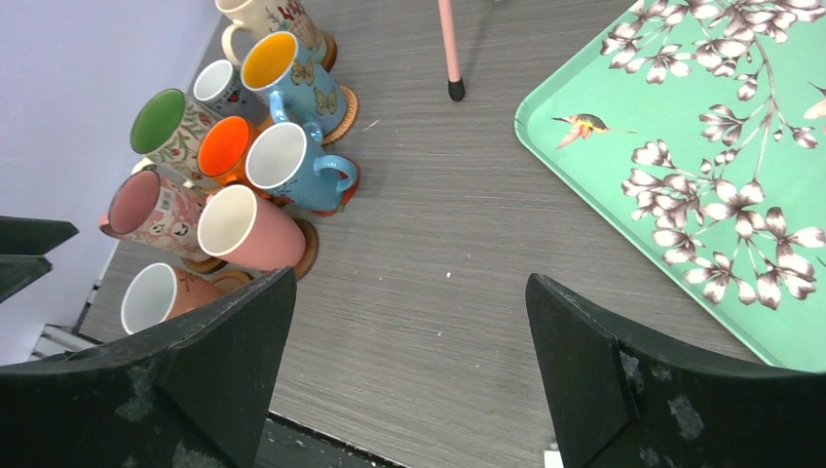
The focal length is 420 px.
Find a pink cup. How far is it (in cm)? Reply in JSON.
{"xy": [250, 234], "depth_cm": 43.1}
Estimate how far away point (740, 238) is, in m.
0.350
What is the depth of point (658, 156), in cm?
39.8
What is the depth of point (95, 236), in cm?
74.1
